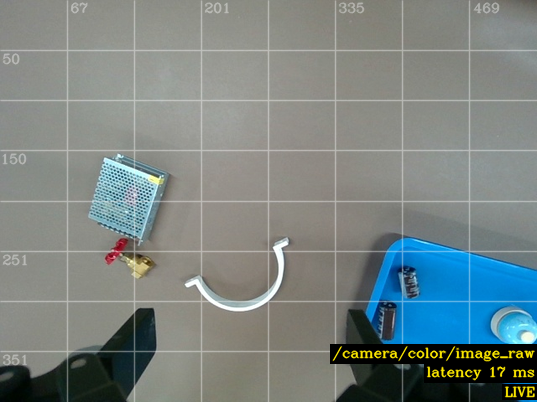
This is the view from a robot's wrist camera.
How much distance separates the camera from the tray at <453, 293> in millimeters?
564 millimetres.
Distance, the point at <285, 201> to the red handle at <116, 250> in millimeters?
307 millimetres.
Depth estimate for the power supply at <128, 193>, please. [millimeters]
539 millimetres.
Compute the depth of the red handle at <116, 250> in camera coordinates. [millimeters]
564 millimetres.
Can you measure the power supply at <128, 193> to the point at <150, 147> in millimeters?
90 millimetres.
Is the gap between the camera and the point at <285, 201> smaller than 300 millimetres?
No.
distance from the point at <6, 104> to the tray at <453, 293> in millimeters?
849 millimetres.
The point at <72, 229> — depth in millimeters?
595 millimetres.
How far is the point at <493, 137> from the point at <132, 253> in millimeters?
648 millimetres.
